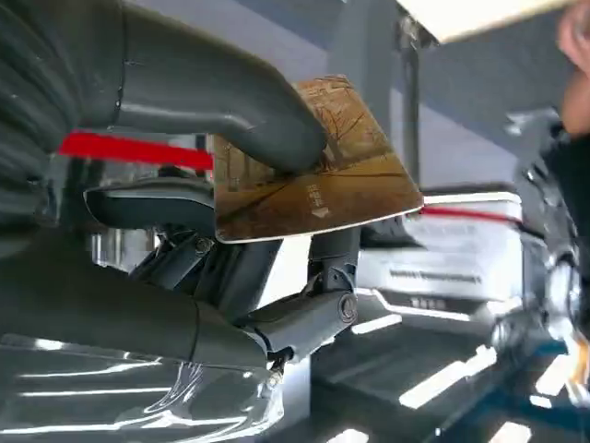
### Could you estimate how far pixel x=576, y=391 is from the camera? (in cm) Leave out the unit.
163.8

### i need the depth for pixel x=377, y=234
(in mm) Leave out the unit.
1248

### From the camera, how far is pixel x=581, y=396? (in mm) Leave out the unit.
1625

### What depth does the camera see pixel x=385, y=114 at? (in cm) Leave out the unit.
138.6

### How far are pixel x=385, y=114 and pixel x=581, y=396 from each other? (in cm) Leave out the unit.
147.6

